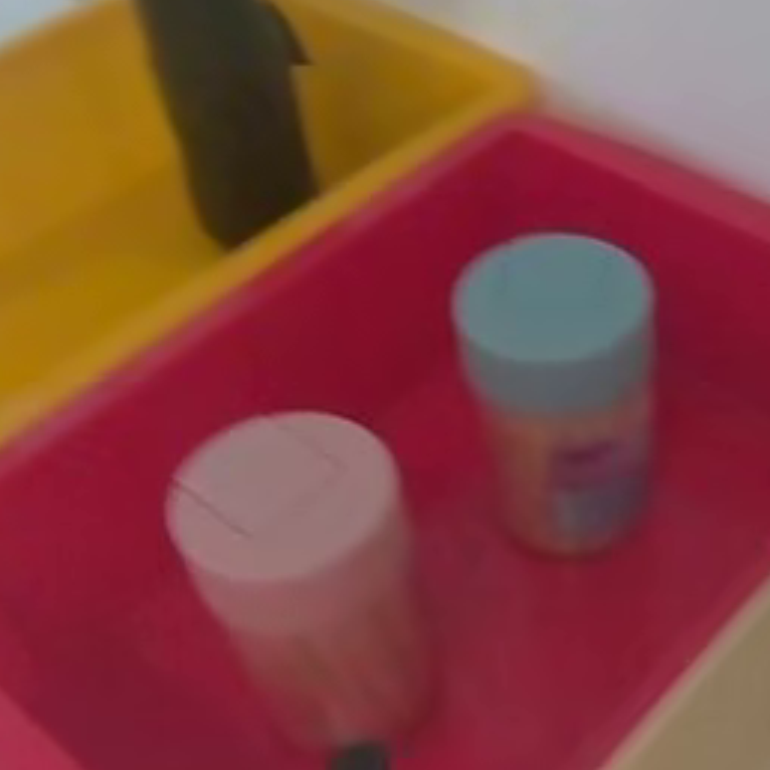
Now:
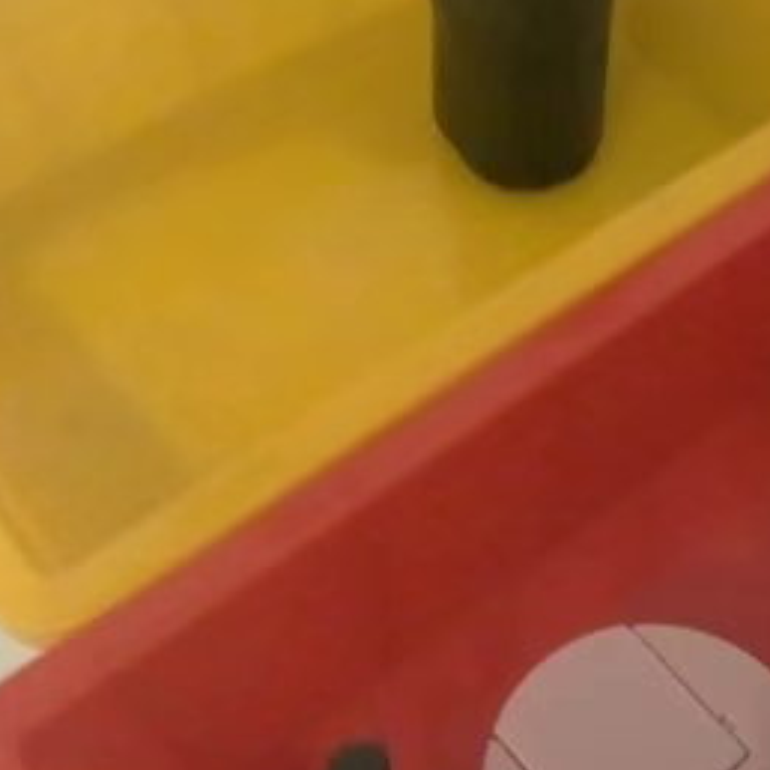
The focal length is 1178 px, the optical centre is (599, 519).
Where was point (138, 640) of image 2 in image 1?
out of view
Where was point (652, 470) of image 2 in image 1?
[364, 413]
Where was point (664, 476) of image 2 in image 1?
[376, 417]
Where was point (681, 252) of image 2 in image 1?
[327, 233]
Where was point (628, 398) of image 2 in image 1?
[315, 343]
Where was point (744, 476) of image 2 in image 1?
[435, 408]
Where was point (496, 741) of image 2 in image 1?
[179, 486]
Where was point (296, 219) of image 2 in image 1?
[102, 306]
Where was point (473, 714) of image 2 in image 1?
hidden
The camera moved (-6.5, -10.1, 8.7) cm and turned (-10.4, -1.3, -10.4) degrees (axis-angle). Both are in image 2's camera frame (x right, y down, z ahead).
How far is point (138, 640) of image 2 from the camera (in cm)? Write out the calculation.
Same point in image 1: out of view, so can't triangulate
Depth: about 18.5 cm
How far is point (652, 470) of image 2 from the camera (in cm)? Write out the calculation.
Same point in image 1: (364, 413)
Lens distortion: small
Without the rotation = (364, 413) rotated by (10.4, 1.3, 10.4) degrees = (427, 153)
Disparity in y = 153 - 470 = -317 px
Pixels from centre = 153 - 519 = -366 px
Depth = (focal length * move down - pixels from centre * move ahead) / disparity = (1178 * (-10.1) - (-366) * 8.7) / (-317) = (-11897.8 - (-3184.2)) / (-317) = -8713.6 / (-317) = 27.5 cm
